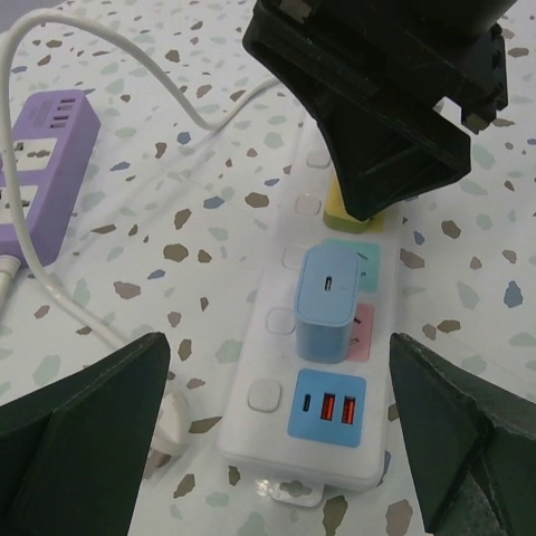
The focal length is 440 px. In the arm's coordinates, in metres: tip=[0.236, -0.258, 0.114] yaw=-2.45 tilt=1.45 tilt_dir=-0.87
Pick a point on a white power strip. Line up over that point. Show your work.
White power strip: at (256, 440)
Where the gripper would land: (296, 409)
Gap right in the image ≈ -0.019 m
Gap up in the image ≈ -0.015 m
Image right, in the arm's axes = (cos(yaw), sin(yaw)) = (cos(-2.45), sin(-2.45)) = (-0.770, -0.638)
Image up, in the arm's axes = (-sin(yaw), cos(yaw)) = (0.638, -0.770)
Move = gap right × image right + gap up × image up = -0.019 × (-0.770, -0.638) + (-0.015) × (0.638, -0.770) = (0.005, 0.024) m
Goal = tip + move = (0.236, -0.258) + (0.005, 0.024) = (0.241, -0.234) m
Length of the move = √(0.005² + 0.024²) = 0.025 m
Lined up to begin with (within 0.02 m)? 0.025 ≥ 0.02, so no
